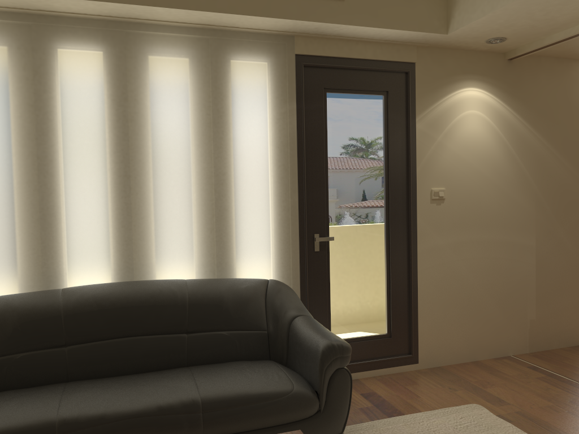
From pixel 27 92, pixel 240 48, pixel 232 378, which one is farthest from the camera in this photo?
pixel 240 48

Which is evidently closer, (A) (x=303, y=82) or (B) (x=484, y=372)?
(A) (x=303, y=82)

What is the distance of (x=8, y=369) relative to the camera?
8.86 feet

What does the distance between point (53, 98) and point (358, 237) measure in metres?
2.34

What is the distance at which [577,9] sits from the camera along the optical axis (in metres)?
3.25

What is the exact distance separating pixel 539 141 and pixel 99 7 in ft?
12.0

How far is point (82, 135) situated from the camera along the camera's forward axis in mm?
3195

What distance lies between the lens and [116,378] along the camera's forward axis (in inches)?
108

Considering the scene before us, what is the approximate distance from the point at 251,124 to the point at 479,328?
2570 millimetres

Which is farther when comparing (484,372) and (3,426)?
(484,372)

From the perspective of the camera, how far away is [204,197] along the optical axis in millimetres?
3456

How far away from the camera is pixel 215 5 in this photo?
316cm

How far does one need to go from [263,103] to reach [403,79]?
3.91 feet

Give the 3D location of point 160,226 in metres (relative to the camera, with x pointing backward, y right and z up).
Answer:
(-3.37, -0.86, -0.06)

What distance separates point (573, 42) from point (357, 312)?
274 centimetres

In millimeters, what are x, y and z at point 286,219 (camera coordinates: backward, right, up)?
(-3650, -23, -19)

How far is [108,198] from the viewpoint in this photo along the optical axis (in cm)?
326

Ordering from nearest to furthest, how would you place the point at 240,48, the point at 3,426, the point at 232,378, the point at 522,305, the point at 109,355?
1. the point at 3,426
2. the point at 232,378
3. the point at 109,355
4. the point at 240,48
5. the point at 522,305

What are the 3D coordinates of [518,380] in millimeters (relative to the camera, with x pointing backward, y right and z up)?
(-3806, 1736, -1238)

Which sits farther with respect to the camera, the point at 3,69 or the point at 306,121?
the point at 306,121

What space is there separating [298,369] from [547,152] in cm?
305

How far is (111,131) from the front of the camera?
3.25 metres

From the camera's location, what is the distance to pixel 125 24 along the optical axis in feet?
10.7
